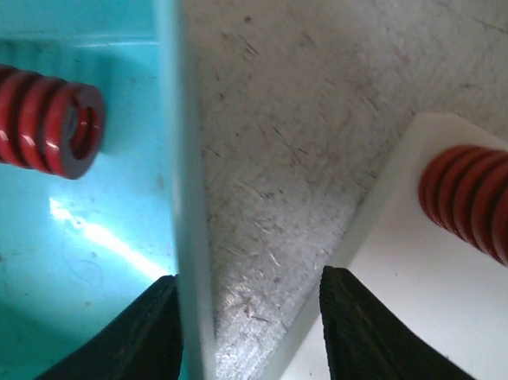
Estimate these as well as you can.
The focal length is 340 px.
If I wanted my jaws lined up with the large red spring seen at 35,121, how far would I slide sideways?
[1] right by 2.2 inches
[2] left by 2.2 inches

2

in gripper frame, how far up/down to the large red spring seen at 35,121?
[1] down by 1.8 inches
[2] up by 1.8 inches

2

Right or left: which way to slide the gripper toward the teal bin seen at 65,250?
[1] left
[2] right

1

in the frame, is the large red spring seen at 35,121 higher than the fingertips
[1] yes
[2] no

1

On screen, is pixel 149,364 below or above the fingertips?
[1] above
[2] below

2

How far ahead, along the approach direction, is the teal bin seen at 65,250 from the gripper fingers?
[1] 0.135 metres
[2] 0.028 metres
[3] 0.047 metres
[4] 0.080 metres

2

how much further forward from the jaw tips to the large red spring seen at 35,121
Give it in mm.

13 millimetres

